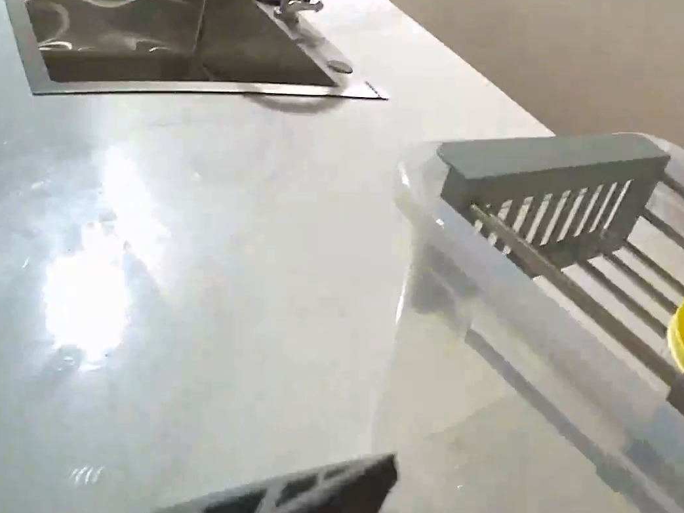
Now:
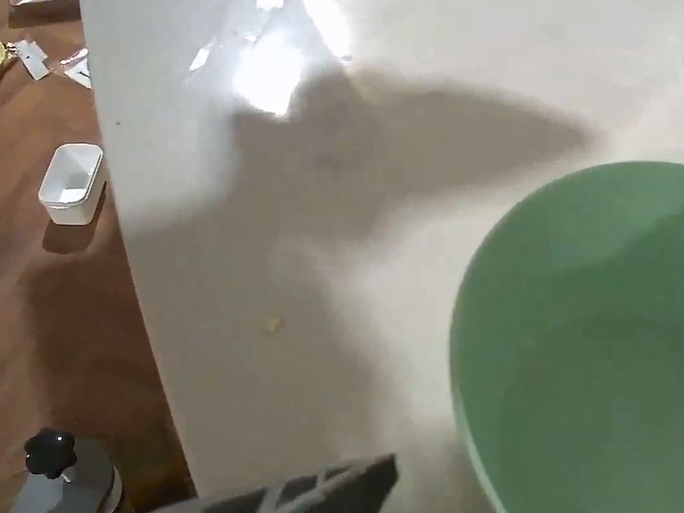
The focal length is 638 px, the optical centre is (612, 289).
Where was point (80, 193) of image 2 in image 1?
out of view
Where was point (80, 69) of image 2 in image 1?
out of view
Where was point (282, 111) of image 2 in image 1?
out of view
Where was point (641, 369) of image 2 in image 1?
out of view
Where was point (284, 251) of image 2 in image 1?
out of view
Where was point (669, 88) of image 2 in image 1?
hidden
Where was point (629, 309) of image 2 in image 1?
out of view
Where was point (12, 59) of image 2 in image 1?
out of view
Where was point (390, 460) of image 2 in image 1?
on the gripper
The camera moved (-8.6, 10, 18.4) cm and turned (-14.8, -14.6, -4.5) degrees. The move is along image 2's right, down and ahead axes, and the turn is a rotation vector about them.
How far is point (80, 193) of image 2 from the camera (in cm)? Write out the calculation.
In image 1: out of view, so can't triangulate
Estimated depth ≈ 101.2 cm
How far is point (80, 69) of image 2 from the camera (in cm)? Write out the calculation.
In image 1: out of view, so can't triangulate
Estimated depth ≈ 122.4 cm
